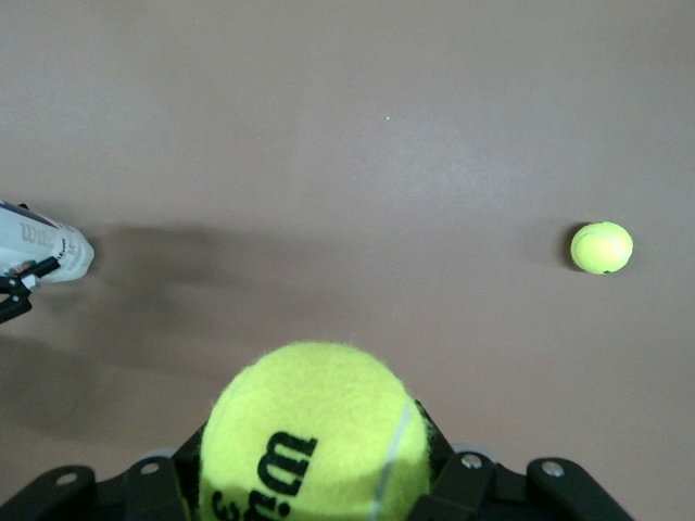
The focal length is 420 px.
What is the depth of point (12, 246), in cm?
42.0
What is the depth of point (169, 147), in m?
0.555
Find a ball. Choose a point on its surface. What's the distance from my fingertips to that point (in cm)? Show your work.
Where the fingertips would meet: at (322, 415), depth ≈ 16.4 cm
Ball: at (317, 436), depth ≈ 10.1 cm
Forward = object depth - fingertip depth = 10.1 - 16.4 = -6.3 cm
Right of the fingertips ≈ 0.3 cm
Down from the fingertips ≈ -1.8 cm
Straight-line distance = √(forward² + right² + down²) = √((-6.3)² + 0.3² + (-1.8)²) = 6.6 cm
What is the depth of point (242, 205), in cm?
56.4
